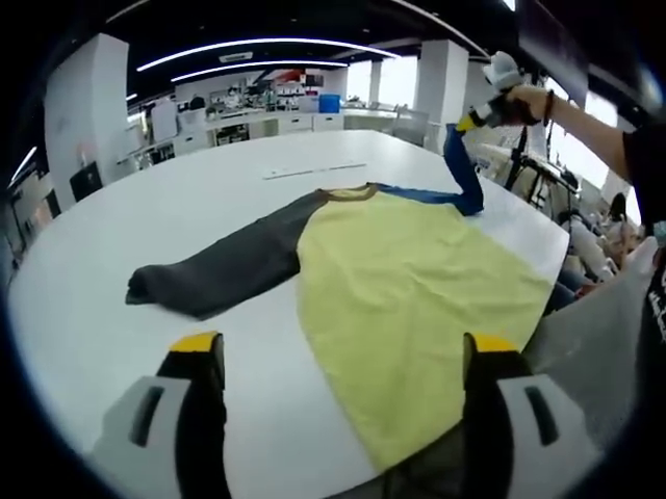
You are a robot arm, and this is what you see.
**Compute the depth of pixel (491, 131) in camera coordinates. Round it.**
About 138 in.

**Need depth of pixel (236, 355) from the camera. Round it.**
About 7 in.

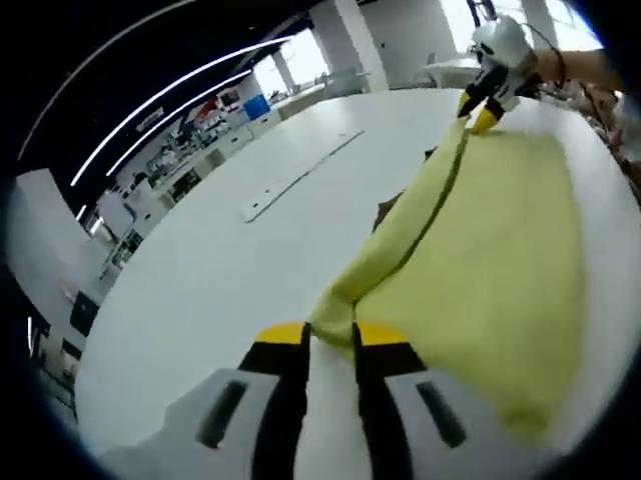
**Compute the depth of pixel (187, 90) in camera coordinates. Round it.**
About 146 in.

**Need depth of pixel (248, 160) from the camera. Round it.**
About 24 in.

